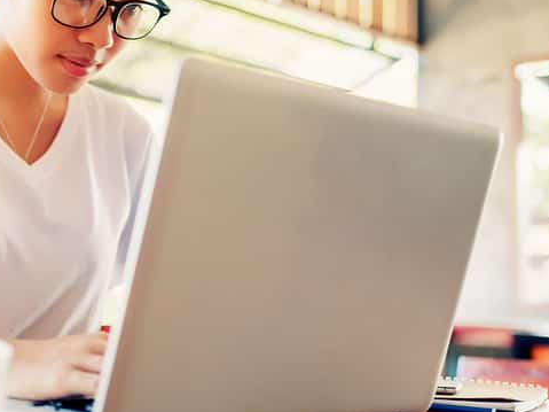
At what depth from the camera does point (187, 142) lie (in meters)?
0.60

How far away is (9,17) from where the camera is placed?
1.19m

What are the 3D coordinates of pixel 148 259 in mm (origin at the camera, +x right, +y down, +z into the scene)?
(-83, 36, 609)

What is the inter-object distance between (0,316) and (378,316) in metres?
0.61

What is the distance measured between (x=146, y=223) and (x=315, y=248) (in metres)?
0.17

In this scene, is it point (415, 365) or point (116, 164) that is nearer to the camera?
point (415, 365)

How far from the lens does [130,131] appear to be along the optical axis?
4.66 feet

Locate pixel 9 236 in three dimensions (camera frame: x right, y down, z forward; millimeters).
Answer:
(-343, 40, 1180)

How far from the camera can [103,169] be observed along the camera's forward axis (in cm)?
134

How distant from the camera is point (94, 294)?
1342 mm

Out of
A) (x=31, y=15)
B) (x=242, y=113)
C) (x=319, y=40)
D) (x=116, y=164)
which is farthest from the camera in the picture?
(x=319, y=40)

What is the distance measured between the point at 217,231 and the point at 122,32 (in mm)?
603

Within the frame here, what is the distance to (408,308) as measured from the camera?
83 cm

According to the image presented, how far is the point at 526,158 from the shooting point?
5340mm

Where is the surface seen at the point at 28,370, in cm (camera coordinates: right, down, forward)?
(-20, 14, 75)

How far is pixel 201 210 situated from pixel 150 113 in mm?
3677

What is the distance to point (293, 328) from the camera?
2.39ft

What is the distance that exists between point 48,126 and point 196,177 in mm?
731

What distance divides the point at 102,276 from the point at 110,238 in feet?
0.19

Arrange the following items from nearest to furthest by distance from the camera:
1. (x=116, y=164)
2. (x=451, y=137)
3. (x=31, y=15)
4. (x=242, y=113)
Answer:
(x=242, y=113) < (x=451, y=137) < (x=31, y=15) < (x=116, y=164)

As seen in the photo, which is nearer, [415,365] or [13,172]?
[415,365]

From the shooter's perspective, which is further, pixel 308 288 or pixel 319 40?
pixel 319 40

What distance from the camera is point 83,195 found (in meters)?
1.27
